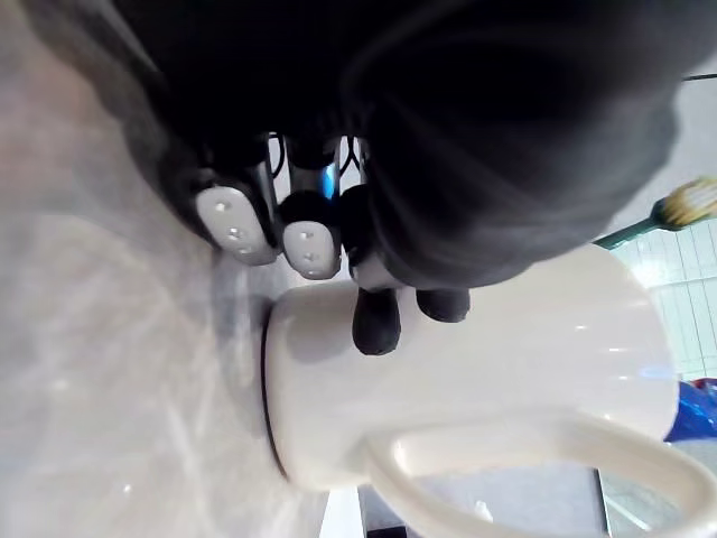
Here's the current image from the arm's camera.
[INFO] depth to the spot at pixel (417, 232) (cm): 7.0
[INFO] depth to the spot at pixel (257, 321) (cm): 13.6
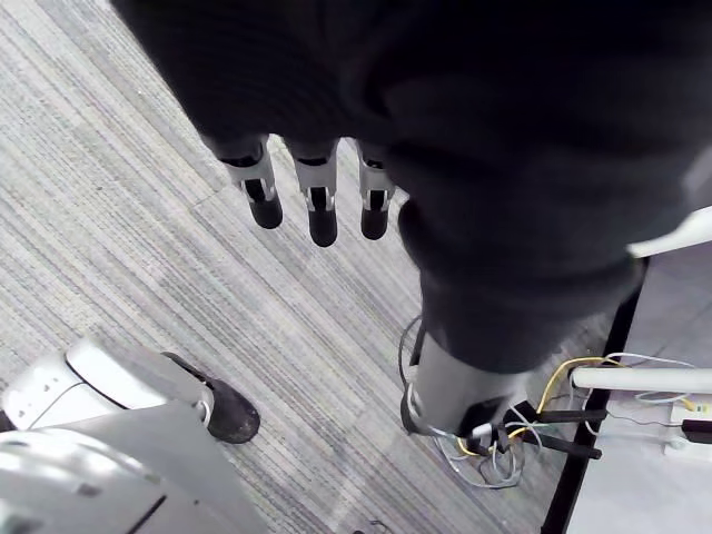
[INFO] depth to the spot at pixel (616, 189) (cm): 5.6
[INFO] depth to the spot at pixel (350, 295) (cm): 67.4
